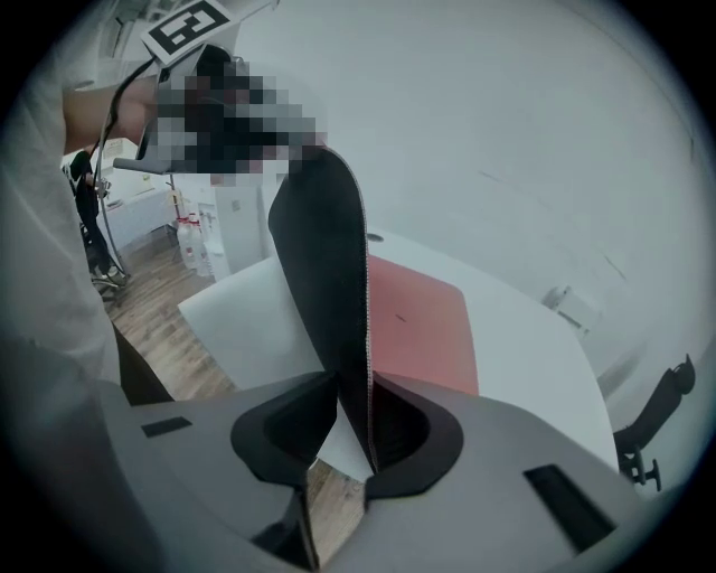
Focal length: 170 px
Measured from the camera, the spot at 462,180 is 0.508 m away.
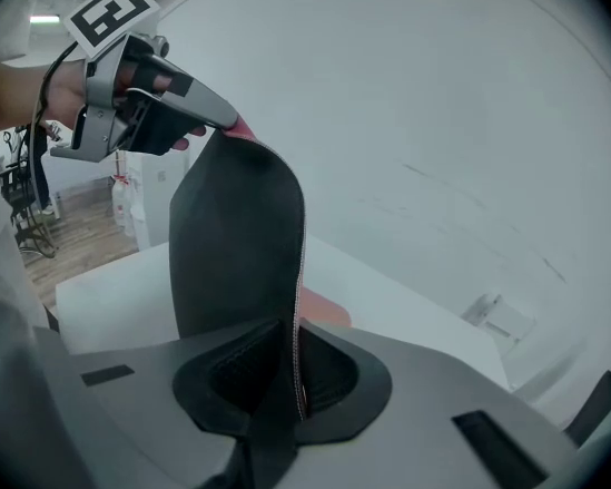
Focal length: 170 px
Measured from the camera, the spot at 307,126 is 0.540 m away.
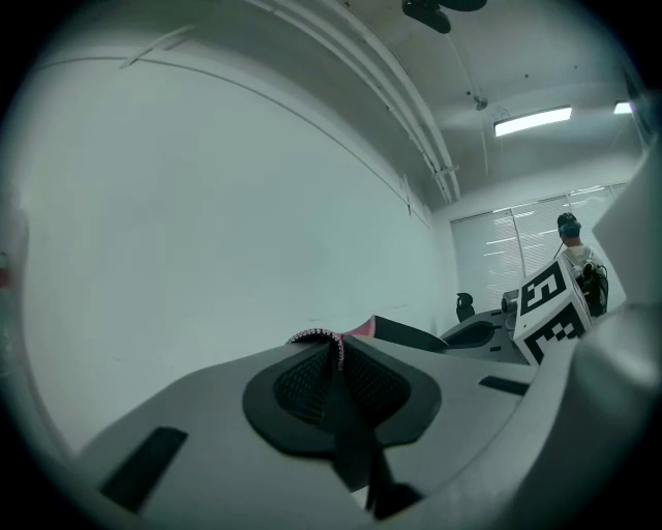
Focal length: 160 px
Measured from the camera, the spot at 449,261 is 2.077 m away.
